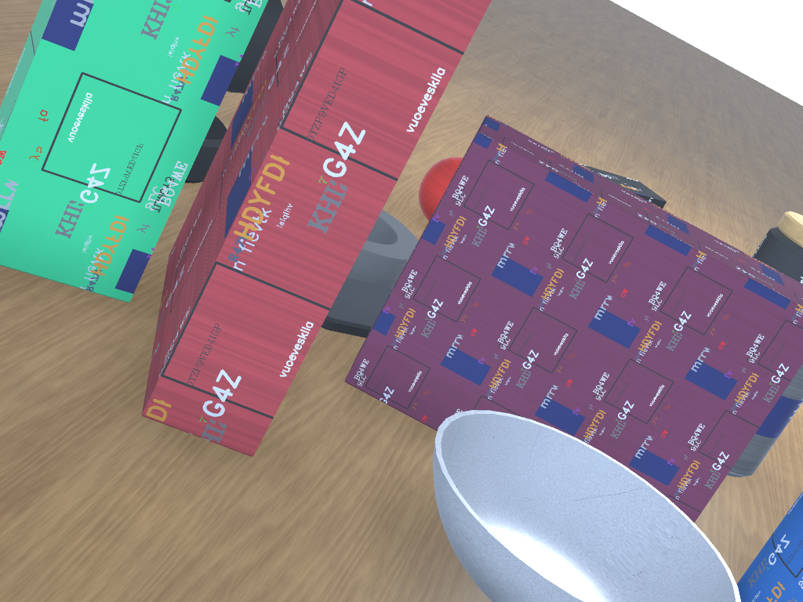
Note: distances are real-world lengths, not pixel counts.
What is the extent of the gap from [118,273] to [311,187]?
0.168 metres

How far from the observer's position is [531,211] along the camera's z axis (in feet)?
2.215

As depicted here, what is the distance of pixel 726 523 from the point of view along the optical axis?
80.8 cm

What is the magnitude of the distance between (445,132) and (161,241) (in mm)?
704

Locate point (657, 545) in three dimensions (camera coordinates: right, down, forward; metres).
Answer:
(0.132, 0.126, 0.652)

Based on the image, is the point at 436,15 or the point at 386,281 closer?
the point at 436,15

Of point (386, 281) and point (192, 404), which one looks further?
point (386, 281)

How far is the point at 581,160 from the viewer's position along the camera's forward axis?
1.686 meters

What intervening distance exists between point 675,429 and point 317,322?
0.237m

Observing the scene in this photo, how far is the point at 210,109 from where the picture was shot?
638 mm

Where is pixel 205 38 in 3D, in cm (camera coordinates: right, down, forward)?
(-9.6, -12.8, 61.9)

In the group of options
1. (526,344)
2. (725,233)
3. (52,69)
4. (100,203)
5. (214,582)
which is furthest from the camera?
(725,233)

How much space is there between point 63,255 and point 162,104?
3.76 inches

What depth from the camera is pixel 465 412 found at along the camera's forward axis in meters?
0.635

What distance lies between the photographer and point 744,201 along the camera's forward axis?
6.768 feet

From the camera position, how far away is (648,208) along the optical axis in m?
0.706

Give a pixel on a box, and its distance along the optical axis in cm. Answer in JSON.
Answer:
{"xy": [585, 319], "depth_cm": 68.9}

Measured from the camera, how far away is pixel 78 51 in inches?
23.77
